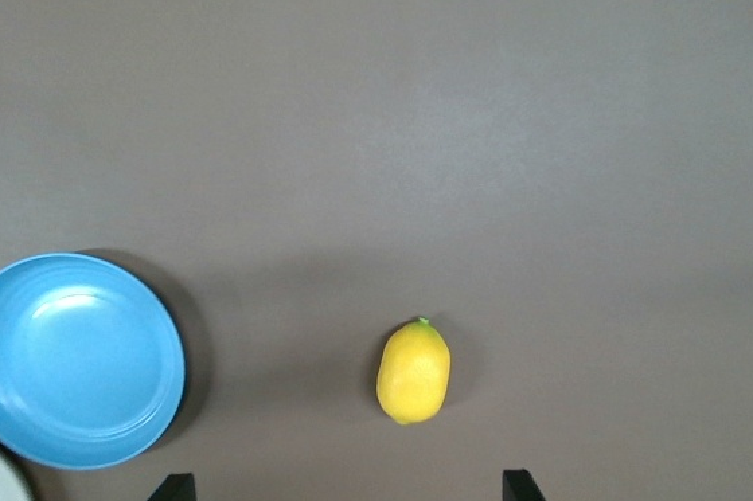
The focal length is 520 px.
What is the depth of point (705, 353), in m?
0.48
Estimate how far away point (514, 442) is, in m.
0.49
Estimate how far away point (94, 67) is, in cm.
43.9
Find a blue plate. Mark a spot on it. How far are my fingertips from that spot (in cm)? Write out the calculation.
Where the fingertips would meet: at (350, 478), depth ≈ 16.4 cm
Blue plate: at (73, 357), depth ≈ 47.1 cm
Ahead = object depth − fingertip depth = 47.1 − 16.4 = 30.7 cm
Right of the fingertips ≈ -27.3 cm
Down from the fingertips ≈ 0.3 cm
Straight-line distance = √(ahead² + right² + down²) = √(30.7² + (-27.3)² + 0.3²) = 41.1 cm
